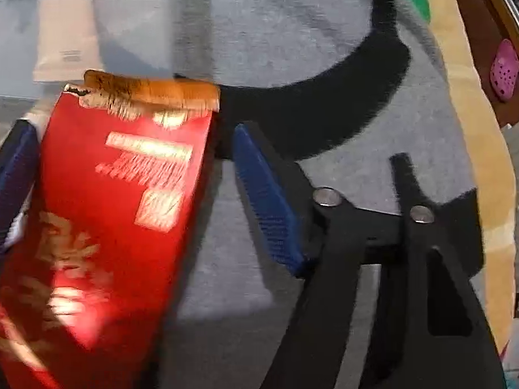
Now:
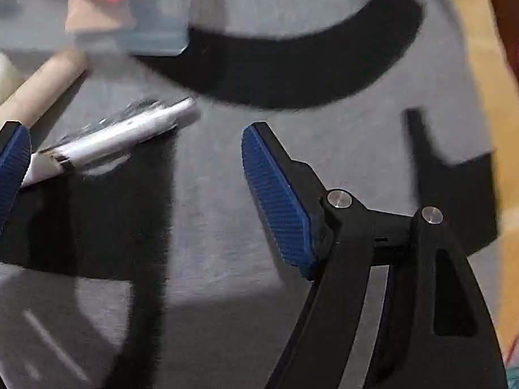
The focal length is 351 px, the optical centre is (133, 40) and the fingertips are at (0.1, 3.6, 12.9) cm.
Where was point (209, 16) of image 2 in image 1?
[196, 65]
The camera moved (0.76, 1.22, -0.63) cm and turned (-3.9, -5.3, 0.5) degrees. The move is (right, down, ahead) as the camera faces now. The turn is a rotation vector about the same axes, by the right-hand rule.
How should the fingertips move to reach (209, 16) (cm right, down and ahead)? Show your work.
Same point in image 1: (196, 65)
Lens distortion: small
With the camera's turn undone = (196, 65) rotated by (3.9, 5.3, -0.5) degrees = (230, 41)
Disparity in y = 41 − 16 = 25 px
Pixels from centre = 41 − 40 = 1 px
Depth = (focal length × move down − pixels from centre × move ahead) / disparity = (351 × 1.22 − 1 × (-0.63)) / 25 = (428.22 − (-0.63)) / 25 = 428.85 / 25 = 17.2 cm
Right of the camera = (x − centre x) × depth / focal length = (209 − 133) × 17.2 / 351 = 3.7 cm
Down from the camera = (y − centre y) × depth / focal length = (16 − 40) × 17.2 / 351 = -1.2 cm
Offset = (right, down, depth) − fingertips = (3.7, -1.2, 17.2) − (0.1, 3.6, 12.9) = (3.6, -4.8, 4.3) cm
Between the fingers? no
